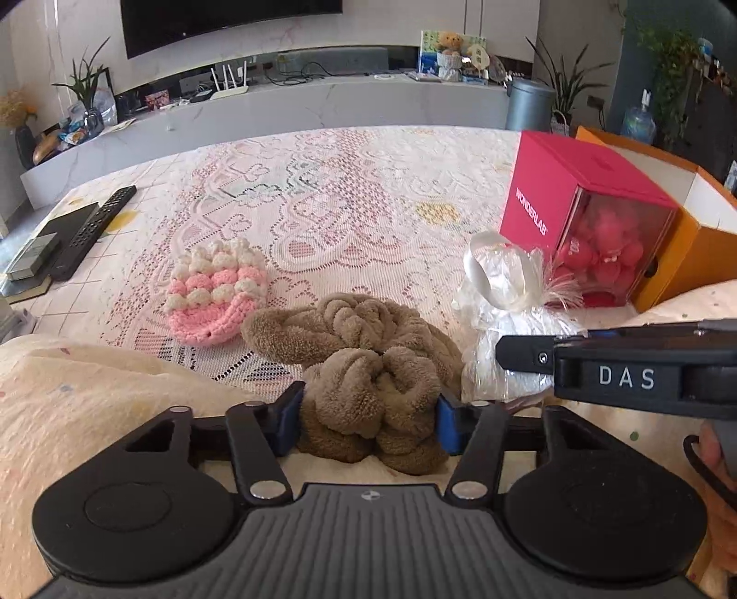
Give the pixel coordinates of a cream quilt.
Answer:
(92, 392)

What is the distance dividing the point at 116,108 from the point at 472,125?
6.879 ft

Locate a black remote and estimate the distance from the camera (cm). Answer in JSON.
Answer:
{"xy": [95, 231], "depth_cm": 35.7}

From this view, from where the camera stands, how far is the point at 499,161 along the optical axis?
481mm

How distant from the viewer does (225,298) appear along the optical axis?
9.62 inches

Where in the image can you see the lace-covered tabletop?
[346,198]

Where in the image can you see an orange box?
[691,231]

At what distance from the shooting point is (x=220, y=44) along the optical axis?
51.20 inches

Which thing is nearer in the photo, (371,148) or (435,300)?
(435,300)

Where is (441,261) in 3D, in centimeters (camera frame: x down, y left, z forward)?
(-4.2, -6.5, 31.2)

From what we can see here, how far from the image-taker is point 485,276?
0.618 feet

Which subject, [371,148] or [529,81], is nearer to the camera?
[371,148]

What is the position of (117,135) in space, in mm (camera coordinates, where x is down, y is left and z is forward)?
(-929, 1368, 1309)

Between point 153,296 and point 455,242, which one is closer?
point 153,296

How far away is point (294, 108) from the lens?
4.822ft

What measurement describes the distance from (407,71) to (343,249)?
1818mm

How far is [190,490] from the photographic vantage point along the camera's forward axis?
55mm

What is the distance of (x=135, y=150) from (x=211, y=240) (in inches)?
67.88

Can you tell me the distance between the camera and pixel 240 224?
0.360 m

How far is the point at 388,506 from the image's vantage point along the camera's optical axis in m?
0.058

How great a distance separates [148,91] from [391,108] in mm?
1424

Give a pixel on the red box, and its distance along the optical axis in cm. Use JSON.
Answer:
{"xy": [544, 194], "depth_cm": 24.3}
